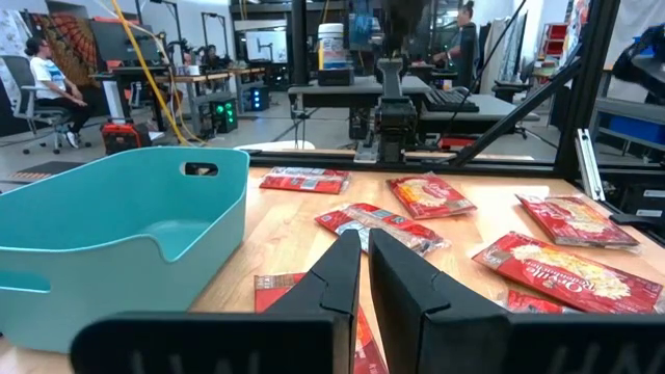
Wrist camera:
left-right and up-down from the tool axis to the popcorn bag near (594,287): 26.6 centimetres right and 16.3 centimetres down
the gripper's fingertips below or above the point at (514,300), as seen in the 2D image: above
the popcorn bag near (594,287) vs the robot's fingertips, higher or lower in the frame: lower
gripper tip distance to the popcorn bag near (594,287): 37.2 centimetres
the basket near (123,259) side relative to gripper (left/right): left
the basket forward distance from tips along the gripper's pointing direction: 11.6 centimetres
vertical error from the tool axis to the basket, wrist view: 7.6 centimetres down
